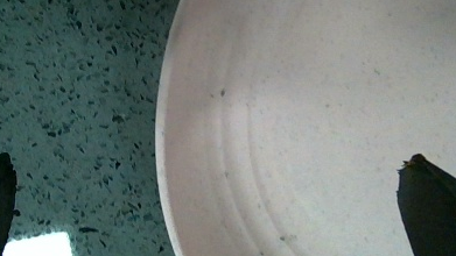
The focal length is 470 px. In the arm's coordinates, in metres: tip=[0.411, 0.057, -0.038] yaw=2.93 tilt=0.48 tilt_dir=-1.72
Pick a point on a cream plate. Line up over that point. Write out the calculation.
Cream plate: pixel (355, 33)
Where the gripper would land: (196, 140)
Gap right in the image: about 0.050 m
Gap up in the image: about 0.033 m
Image right, in the arm's axes = (cos(yaw), sin(yaw)) = (cos(2.93), sin(2.93)) = (-0.978, 0.210)
Image up, in the arm's axes = (-sin(yaw), cos(yaw)) = (-0.210, -0.978)
Move = gap right * image right + gap up * image up = 0.050 * (-0.978, 0.210) + 0.033 * (-0.210, -0.978) = (-0.056, -0.022) m
Target = tip + move = (0.411, 0.057) + (-0.056, -0.022) = (0.355, 0.035) m
Length of the move = sqrt((-0.056)^2 + (-0.022)^2) = 0.060 m
Lined up already (within 0.02 m)? 0.060 >= 0.02, so no
